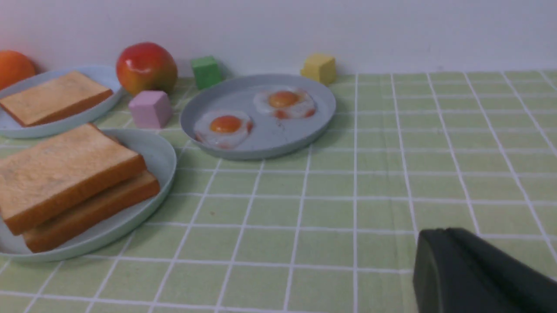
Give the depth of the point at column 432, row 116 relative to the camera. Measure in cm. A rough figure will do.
Roughly 46 cm.
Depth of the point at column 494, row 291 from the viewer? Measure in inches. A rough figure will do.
I'd estimate 3 in.
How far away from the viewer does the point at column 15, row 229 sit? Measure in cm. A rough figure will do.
About 31 cm.
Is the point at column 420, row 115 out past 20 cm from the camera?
Yes
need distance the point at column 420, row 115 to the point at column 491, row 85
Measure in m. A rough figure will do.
That's roughly 0.12 m.
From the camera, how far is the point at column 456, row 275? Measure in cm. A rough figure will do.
The point at column 456, row 275 sits about 9 cm away.
